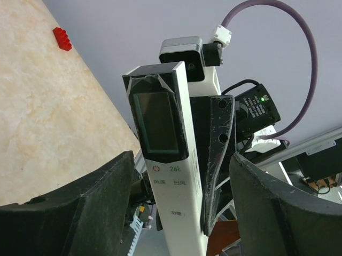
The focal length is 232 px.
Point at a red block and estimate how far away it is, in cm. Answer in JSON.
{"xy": [62, 39], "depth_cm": 67.9}
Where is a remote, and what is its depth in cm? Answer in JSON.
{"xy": [180, 197], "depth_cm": 14.9}
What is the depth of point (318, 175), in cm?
92.6
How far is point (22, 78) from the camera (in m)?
0.511
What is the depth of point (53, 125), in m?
0.529
